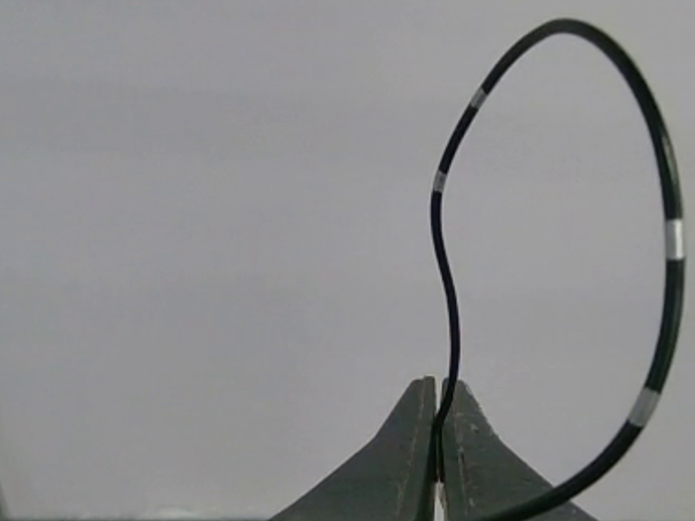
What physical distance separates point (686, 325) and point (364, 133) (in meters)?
0.329

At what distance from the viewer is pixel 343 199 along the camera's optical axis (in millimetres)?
560

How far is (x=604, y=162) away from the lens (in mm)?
539

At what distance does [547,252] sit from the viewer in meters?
0.576

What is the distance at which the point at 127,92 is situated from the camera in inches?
20.88

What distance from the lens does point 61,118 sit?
1.771 feet

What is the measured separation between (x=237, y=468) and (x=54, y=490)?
17.7 cm

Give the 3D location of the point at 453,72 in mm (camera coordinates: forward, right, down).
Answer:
(515, 73, -133)

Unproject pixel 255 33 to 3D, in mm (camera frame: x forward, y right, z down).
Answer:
(510, -63, -153)

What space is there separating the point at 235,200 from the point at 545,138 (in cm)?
23.9

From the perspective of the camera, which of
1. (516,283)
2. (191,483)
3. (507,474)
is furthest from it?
(191,483)

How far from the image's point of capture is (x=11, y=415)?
2.183 feet

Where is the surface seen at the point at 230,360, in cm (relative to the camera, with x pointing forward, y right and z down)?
(63.1, -10.4, 8.7)

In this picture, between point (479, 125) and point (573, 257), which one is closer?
point (479, 125)

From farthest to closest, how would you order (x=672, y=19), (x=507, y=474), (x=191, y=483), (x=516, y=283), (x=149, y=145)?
(x=191, y=483) → (x=516, y=283) → (x=149, y=145) → (x=672, y=19) → (x=507, y=474)

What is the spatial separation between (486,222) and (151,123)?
10.15 inches

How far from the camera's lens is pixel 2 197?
1.862ft

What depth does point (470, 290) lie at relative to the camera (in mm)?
594

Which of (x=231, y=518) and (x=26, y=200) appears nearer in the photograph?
(x=26, y=200)

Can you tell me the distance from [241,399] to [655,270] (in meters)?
0.378

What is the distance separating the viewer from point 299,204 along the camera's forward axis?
56.4 cm

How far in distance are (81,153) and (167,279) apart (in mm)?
113

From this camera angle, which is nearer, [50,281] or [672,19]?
[672,19]
